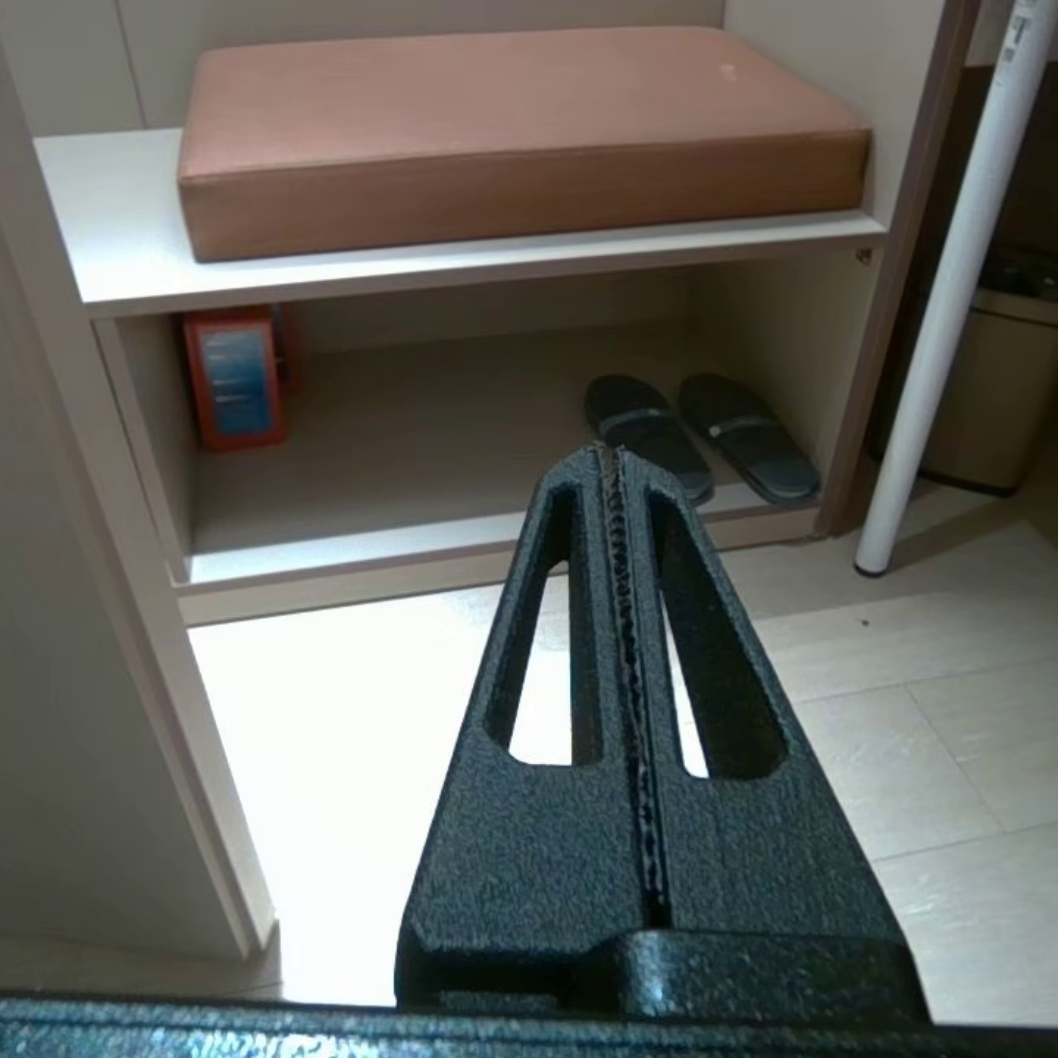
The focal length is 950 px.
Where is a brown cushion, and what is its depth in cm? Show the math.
Pixel: (396, 141)
Edges: (181, 157), (843, 105)
Apparent size = sqrt((843 - 181)**2 + (157 - 105)**2) = 664 px
True size ~ 69.0 cm
Distance from the camera = focal length * true size / apparent size = 950 * 69.0 / 664 = 98.7 cm
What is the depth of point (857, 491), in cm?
132.6
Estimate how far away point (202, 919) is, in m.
0.786
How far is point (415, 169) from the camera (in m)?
0.904
